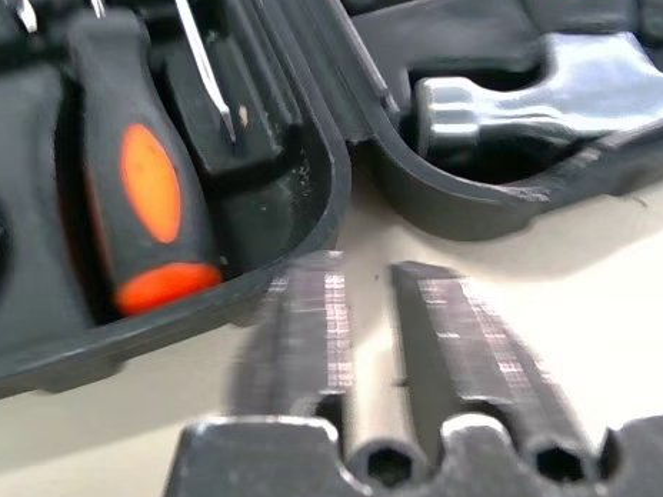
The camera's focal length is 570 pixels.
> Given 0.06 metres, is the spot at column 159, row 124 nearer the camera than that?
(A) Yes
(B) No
(B) No
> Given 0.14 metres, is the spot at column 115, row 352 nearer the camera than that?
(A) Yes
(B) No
(A) Yes
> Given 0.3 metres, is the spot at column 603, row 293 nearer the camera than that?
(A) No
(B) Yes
(B) Yes
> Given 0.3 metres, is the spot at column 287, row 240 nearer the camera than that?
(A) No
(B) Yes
(B) Yes
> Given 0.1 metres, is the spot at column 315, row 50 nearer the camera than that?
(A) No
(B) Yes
(A) No
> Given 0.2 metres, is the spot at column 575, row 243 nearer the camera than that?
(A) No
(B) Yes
(B) Yes
